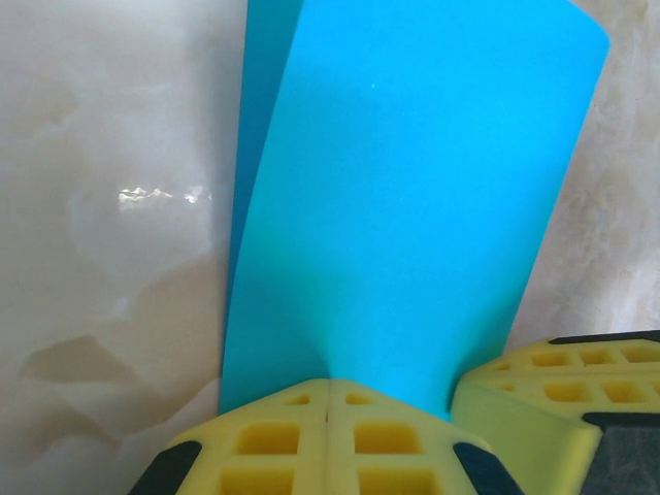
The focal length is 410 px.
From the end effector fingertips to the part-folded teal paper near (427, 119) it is 7 cm.
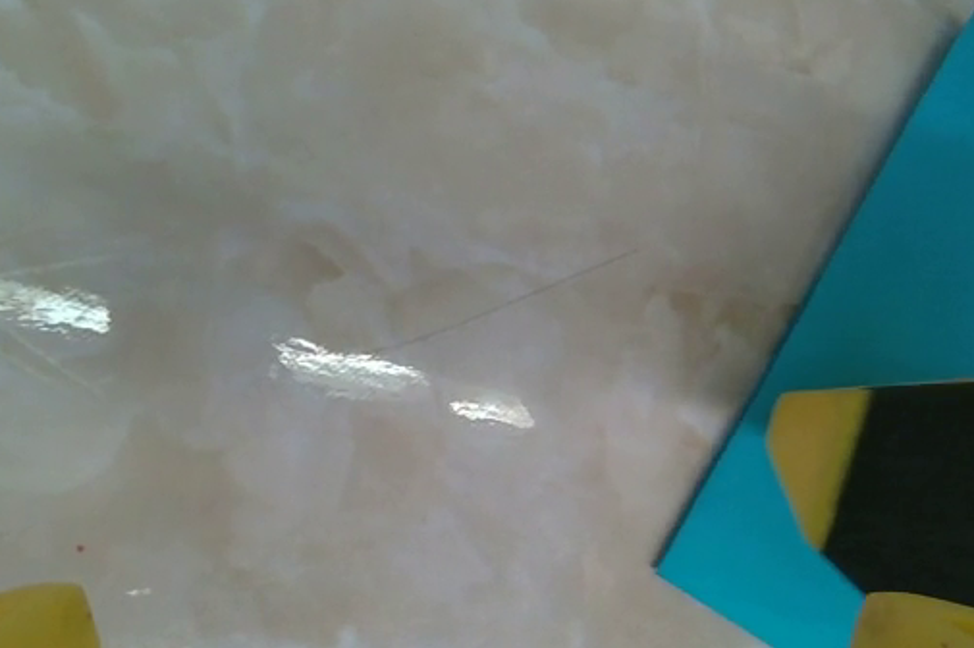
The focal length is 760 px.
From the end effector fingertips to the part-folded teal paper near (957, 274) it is 21 cm.
